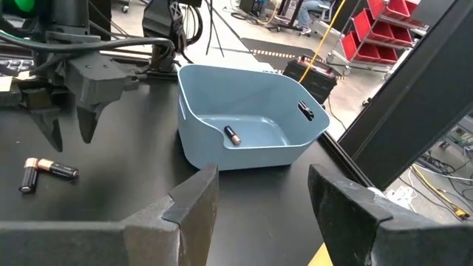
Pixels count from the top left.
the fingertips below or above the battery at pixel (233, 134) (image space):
below
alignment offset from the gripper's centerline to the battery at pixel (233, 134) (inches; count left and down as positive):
[0.9, 4.7]
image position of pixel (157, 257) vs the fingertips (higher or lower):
lower
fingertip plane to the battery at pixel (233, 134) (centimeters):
37.0
